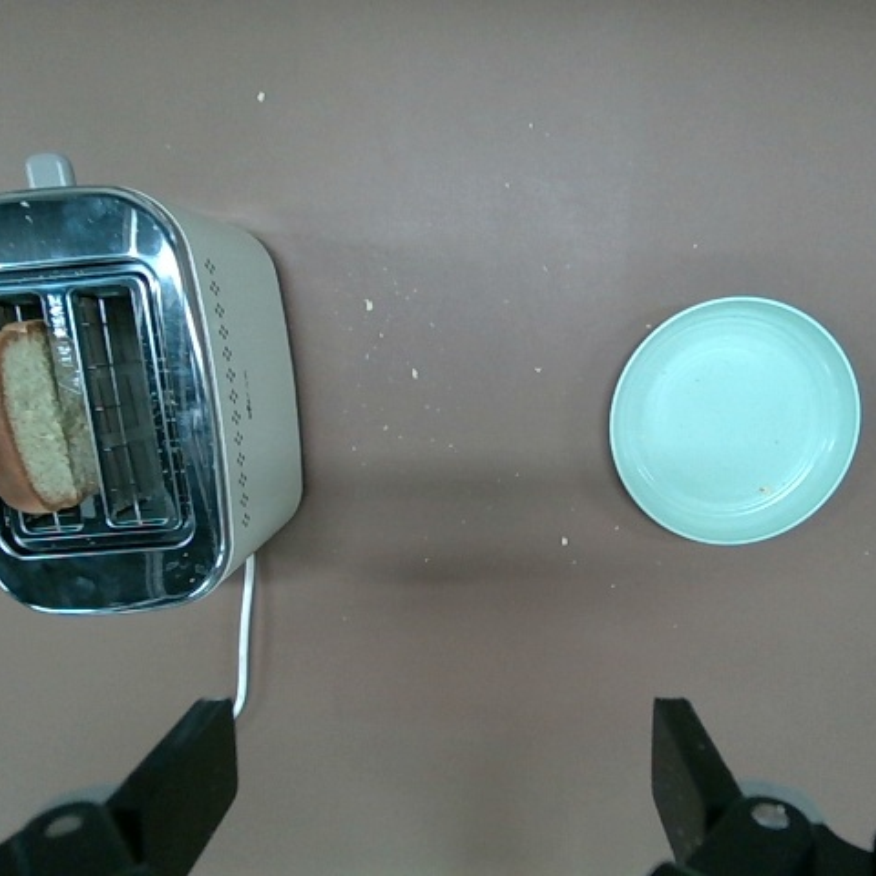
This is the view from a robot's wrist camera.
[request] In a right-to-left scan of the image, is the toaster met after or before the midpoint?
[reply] After
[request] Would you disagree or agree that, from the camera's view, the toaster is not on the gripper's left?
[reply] Disagree
